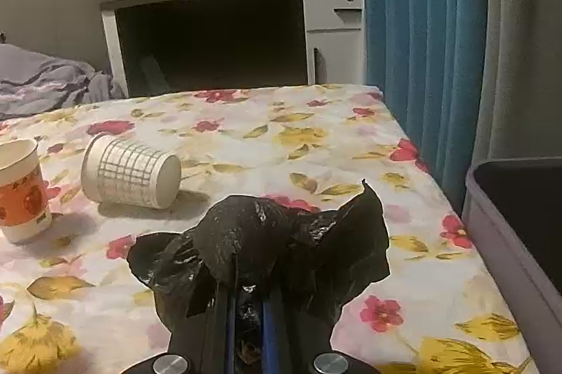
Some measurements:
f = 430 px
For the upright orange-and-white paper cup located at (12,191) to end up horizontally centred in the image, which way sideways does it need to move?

right

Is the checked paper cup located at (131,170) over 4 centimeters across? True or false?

true

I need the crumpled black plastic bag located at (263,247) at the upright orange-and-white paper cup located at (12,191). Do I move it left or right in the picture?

left

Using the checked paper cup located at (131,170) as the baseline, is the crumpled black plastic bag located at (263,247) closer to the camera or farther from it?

closer

